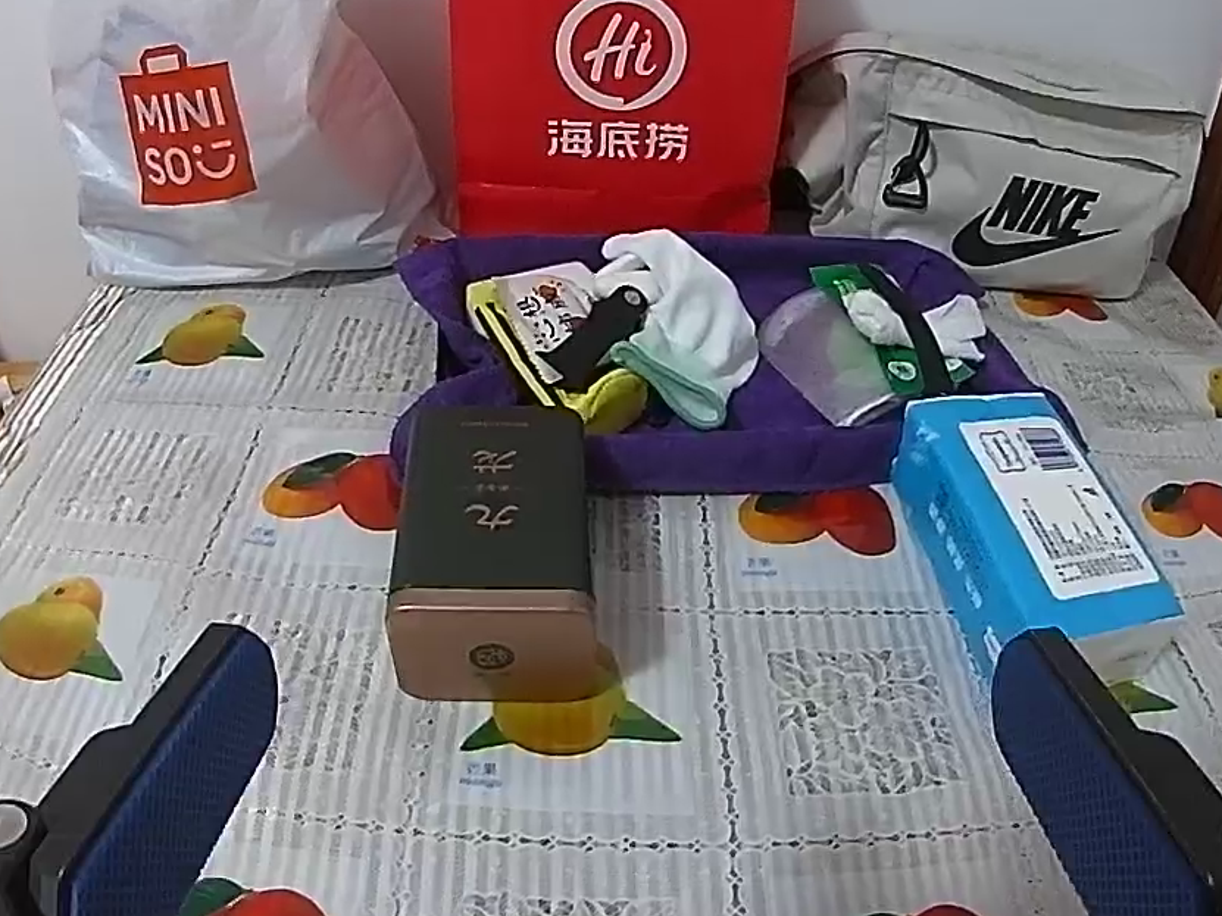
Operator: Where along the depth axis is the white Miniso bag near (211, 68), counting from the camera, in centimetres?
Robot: 46.6 cm, roughly.
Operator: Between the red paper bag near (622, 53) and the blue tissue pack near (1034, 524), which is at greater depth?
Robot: It's the red paper bag.
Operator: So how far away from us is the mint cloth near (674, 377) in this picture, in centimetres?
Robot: Looks like 47.8 cm.
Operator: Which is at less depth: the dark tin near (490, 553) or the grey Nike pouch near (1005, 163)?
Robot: The dark tin is the nearer one.
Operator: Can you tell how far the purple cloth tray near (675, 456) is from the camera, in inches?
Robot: Looks like 17.7 in.
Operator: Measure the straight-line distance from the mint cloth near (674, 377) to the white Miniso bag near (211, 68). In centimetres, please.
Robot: 32.5 cm
